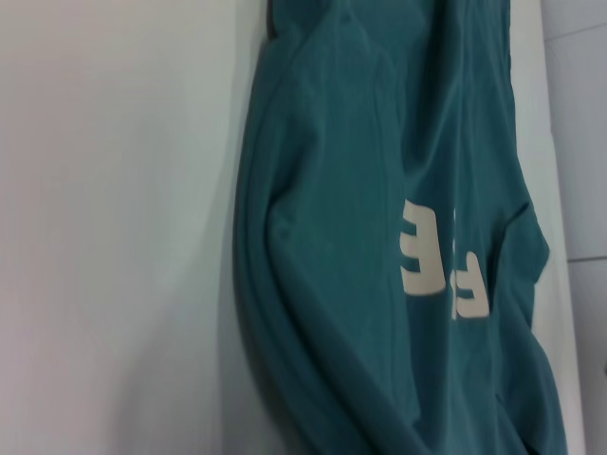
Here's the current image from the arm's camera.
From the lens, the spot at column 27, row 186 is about 14 centimetres away.
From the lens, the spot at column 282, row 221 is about 20 centimetres away.
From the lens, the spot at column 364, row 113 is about 27 centimetres away.
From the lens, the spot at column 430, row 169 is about 35 centimetres away.
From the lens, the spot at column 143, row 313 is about 16 centimetres away.
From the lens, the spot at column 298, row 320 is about 20 centimetres away.
